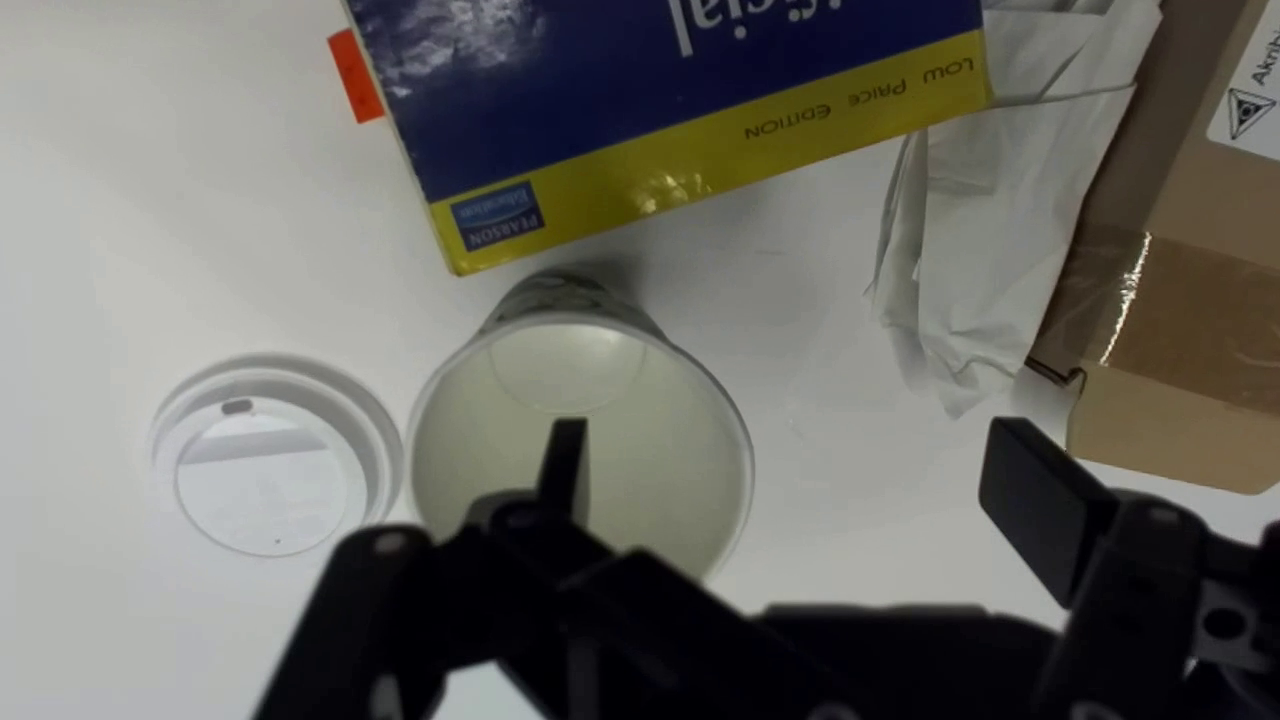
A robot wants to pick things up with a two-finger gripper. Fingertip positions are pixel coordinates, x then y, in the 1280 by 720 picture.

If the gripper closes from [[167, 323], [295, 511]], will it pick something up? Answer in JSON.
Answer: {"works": false, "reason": "finger_hits_object"}

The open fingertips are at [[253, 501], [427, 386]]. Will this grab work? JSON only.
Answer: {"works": false, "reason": "finger_hits_object"}

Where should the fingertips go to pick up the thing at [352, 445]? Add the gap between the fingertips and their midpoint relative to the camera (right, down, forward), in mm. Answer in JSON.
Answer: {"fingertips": [[218, 361], [335, 540]], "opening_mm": 87, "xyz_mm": [-145, 37, 291]}

